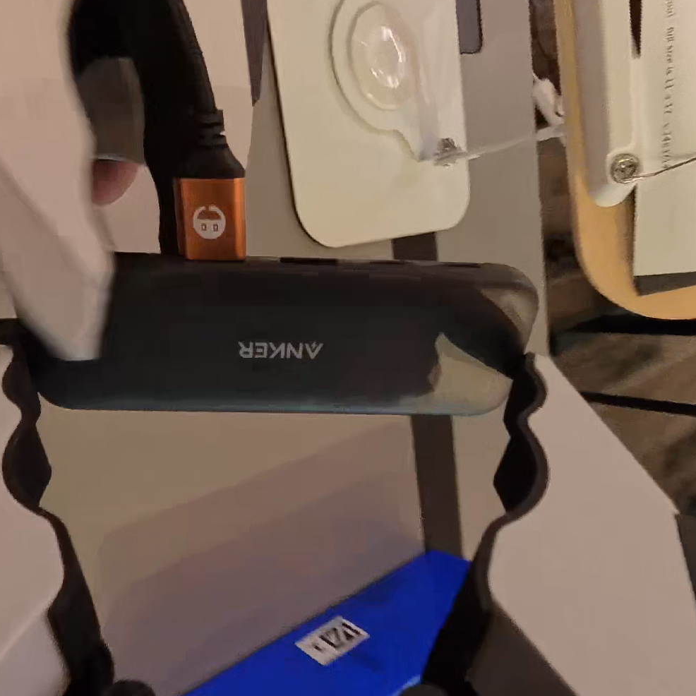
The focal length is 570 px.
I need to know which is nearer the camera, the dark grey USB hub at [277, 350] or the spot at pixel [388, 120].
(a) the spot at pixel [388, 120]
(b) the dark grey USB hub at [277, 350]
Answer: (b) the dark grey USB hub at [277, 350]
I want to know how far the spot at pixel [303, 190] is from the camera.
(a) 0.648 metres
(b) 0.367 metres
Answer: (b) 0.367 metres
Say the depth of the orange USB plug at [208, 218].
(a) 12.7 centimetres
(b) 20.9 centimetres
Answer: (a) 12.7 centimetres
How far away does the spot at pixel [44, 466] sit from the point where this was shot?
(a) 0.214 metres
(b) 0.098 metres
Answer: (b) 0.098 metres
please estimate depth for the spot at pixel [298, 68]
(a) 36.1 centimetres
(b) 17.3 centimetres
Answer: (a) 36.1 centimetres
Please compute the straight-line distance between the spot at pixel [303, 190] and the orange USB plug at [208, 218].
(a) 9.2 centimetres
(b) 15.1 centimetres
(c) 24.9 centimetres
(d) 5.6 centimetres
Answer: (c) 24.9 centimetres
